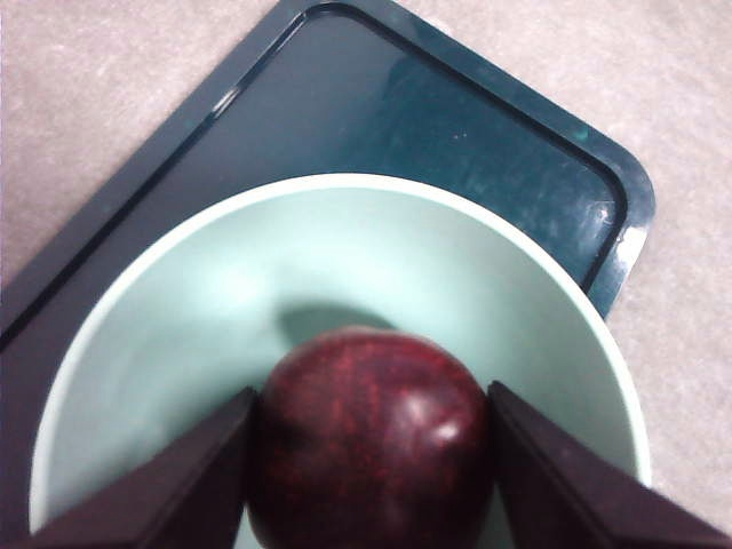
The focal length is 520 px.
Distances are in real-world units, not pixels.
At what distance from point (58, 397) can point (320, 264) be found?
0.235ft

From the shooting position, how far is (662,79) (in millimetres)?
221

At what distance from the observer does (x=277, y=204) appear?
12.5cm

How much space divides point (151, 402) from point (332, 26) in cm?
15.2

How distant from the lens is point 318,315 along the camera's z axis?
16.1 centimetres

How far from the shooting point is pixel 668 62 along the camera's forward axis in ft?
0.736

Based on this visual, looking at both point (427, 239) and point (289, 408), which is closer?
point (289, 408)

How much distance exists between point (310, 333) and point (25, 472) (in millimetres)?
87

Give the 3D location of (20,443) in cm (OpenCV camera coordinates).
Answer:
(-9.9, 4.7, 14.5)

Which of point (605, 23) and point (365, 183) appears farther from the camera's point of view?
point (605, 23)

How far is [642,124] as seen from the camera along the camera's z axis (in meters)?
0.212

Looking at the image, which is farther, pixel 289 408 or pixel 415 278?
pixel 415 278

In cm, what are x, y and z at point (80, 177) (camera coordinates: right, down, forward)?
(-9.7, -3.2, 17.3)

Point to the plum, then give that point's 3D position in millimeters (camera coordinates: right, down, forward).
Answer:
[372,452], at (0, 32, 94)

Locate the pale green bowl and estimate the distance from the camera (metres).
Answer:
(219, 297), 0.138 metres

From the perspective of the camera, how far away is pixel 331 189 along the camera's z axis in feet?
0.413

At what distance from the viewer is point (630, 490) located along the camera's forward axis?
77 mm

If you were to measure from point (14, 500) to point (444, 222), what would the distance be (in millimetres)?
138

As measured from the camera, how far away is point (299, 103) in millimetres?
190
